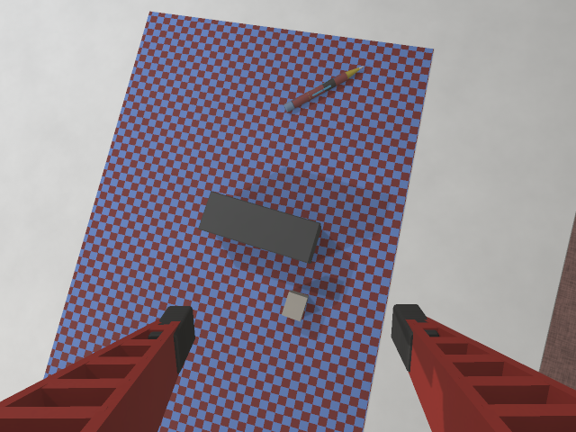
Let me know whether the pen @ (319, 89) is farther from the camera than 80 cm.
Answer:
No
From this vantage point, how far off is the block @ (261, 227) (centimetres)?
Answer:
36 cm
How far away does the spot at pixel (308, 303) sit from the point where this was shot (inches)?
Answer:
16 in
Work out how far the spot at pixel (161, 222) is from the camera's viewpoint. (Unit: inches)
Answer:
17 in
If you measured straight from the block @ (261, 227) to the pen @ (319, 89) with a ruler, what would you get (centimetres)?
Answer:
19 cm
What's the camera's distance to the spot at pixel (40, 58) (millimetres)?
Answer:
490 mm
